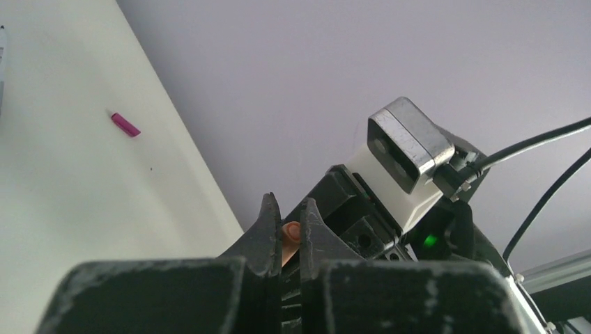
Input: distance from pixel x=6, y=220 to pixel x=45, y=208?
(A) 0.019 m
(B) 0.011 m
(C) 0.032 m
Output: (C)
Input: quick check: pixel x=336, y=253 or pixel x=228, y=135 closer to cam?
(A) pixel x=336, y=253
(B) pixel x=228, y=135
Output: (A)
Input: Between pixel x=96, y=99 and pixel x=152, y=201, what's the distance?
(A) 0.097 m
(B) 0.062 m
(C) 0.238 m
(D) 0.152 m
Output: (D)
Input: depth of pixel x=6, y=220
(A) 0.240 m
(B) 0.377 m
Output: (A)
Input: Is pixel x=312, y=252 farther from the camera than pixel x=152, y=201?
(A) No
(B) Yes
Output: (A)
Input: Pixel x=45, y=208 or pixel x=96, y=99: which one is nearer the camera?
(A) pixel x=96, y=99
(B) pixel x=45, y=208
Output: (B)
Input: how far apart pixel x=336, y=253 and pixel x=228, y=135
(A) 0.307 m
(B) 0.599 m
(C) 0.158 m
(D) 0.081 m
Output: (B)
